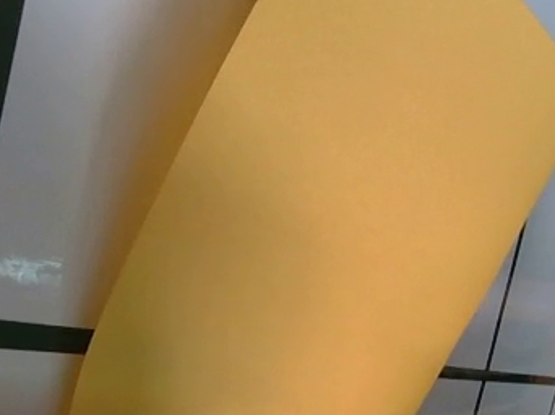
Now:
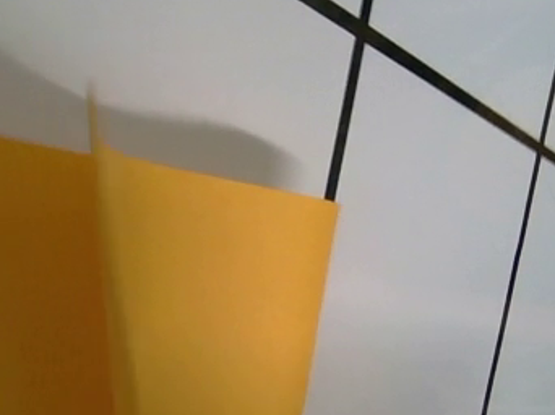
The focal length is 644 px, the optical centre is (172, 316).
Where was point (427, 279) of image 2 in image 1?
hidden
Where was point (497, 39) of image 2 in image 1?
out of view
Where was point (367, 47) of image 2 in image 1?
out of view
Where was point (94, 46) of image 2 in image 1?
out of view
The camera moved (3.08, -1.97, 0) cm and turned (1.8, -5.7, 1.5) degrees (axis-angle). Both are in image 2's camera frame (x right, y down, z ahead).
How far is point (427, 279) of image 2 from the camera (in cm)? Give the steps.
Match in image 1: hidden, so can't triangulate
Estimated depth ≈ 17.5 cm
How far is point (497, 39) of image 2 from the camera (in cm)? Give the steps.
Match in image 1: out of view, so can't triangulate
Estimated depth ≈ 17.8 cm
